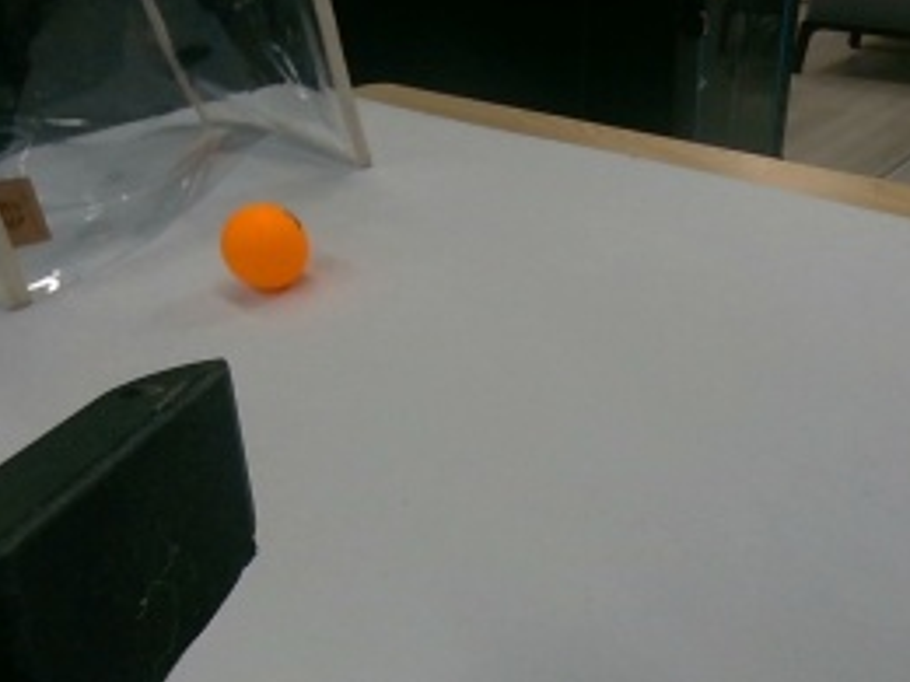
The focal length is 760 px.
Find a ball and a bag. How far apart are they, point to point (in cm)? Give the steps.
Ball: pixel (264, 246), depth ≈ 35.3 cm
Bag: pixel (92, 138), depth ≈ 53.4 cm
Offset across the image ≈ 22.6 cm
Depth offset = 53.4 − 35.3 = 18.1 cm
Straight-line distance = √(offset across the image² + depth offset²) = √(22.6² + 18.1²) = 29.0 cm
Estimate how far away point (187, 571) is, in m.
0.075
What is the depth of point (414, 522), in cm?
24.0
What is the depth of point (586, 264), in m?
0.379
